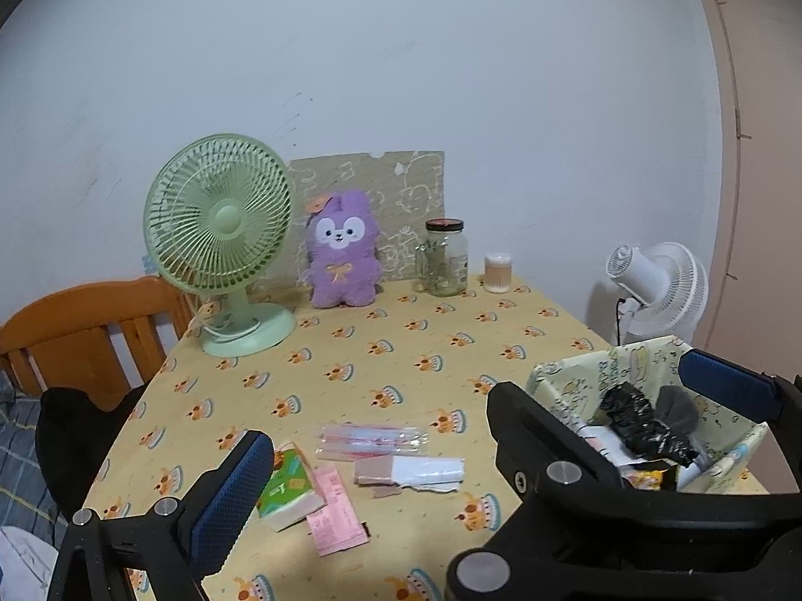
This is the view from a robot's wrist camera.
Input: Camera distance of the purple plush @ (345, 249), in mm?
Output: 603 millimetres or so.
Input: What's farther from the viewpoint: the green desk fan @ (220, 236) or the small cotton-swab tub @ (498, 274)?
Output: the small cotton-swab tub
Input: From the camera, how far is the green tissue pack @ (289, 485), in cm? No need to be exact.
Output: Roughly 24 centimetres from the viewpoint.
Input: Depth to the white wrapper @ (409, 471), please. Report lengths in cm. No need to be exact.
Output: Roughly 28 centimetres from the viewpoint.
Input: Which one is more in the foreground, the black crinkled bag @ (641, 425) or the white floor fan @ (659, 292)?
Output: The nearer one is the black crinkled bag.
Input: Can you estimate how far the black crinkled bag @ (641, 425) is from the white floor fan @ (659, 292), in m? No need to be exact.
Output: About 0.64 metres, straight-line.
